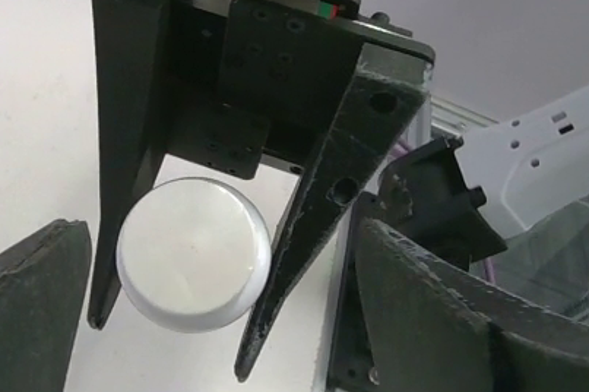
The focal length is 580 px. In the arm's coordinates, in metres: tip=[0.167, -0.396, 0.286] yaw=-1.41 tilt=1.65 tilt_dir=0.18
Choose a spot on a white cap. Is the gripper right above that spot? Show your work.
White cap: at (195, 243)
Going straight down, the gripper lands at: (203, 268)
Gap right in the image ≈ -0.003 m
Gap up in the image ≈ 0.007 m
Image right, in the arm's axes = (cos(yaw), sin(yaw)) = (cos(-1.41), sin(-1.41)) = (0.160, -0.987)
Image up, in the arm's axes = (-sin(yaw), cos(yaw)) = (0.987, 0.160)
Move = gap right × image right + gap up × image up = -0.003 × (0.160, -0.987) + 0.007 × (0.987, 0.160) = (0.006, 0.004) m
Goal = tip + move = (0.167, -0.396) + (0.006, 0.004) = (0.173, -0.392) m
Length of the move = √(0.006² + 0.004²) = 0.007 m
Lined up (within 0.02 m)? 0.007 < 0.02, so yes
